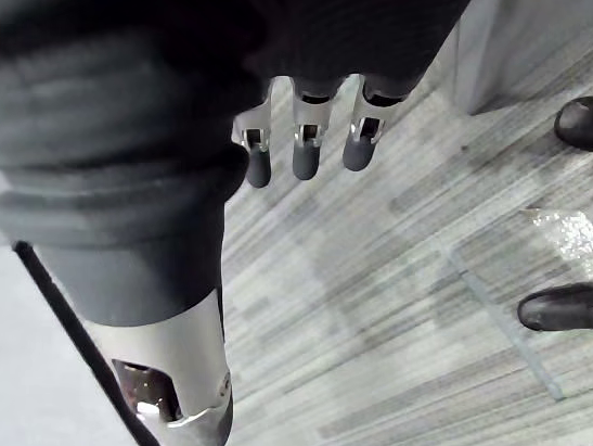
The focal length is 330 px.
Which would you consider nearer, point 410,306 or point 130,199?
point 130,199

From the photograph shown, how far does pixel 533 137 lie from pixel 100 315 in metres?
0.590

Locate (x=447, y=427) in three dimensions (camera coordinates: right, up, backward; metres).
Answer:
(0.276, -0.375, -0.596)

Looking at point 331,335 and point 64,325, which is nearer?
point 331,335

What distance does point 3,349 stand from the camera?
32.68 inches

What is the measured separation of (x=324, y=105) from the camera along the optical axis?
147mm

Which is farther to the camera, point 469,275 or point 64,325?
point 64,325

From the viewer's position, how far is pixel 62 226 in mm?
47

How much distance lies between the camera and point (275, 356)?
28.53 inches

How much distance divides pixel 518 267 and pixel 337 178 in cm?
32.6

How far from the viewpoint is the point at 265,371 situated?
0.745 metres

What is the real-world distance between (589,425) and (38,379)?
3.947 ft

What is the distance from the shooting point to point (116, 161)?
0.044 meters

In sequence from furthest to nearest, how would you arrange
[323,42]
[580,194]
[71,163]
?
[580,194], [323,42], [71,163]

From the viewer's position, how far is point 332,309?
65.1 centimetres

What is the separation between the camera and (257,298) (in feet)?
2.366

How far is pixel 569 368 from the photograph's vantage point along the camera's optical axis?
0.507 metres

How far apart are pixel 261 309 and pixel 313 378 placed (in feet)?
0.596

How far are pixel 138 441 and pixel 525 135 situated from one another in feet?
3.895

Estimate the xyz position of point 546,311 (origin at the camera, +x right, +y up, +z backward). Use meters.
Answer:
(0.387, -0.138, -0.505)

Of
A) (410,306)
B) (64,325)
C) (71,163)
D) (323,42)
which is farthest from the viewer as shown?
(64,325)

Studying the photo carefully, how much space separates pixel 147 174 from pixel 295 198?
600 mm

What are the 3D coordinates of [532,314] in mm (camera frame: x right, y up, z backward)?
(371, -144, -514)
